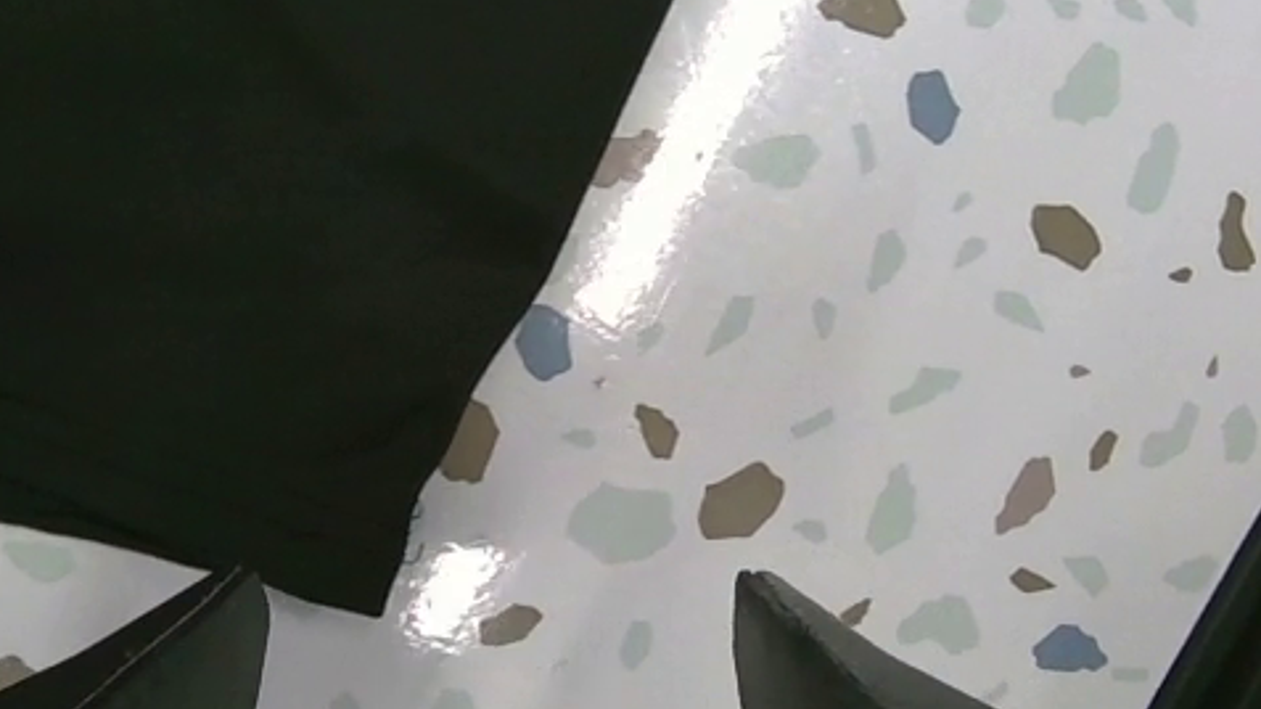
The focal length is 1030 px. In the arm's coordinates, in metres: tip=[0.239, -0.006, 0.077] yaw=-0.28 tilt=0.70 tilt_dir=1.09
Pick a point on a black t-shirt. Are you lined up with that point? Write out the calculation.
Black t-shirt: pixel (152, 123)
Going straight down, the gripper lands at: (452, 484)
Offset right in the image: about -0.056 m
Offset up in the image: about 0.072 m
Image right, in the arm's axes = (cos(yaw), sin(yaw)) = (cos(-0.28), sin(-0.28)) = (0.961, -0.276)
Image up, in the arm's axes = (-sin(yaw), cos(yaw)) = (0.276, 0.961)
Move = offset right * image right + offset up * image up = -0.056 * (0.961, -0.276) + 0.072 * (0.276, 0.961) = (-0.034, 0.085) m
Goal = tip + move = (0.239, -0.006) + (-0.034, 0.085) = (0.205, 0.079) m
Length of the move = sqrt((-0.034)^2 + 0.085^2) = 0.092 m
Lined up (within 0.02 m)? 0.092 >= 0.02, so no
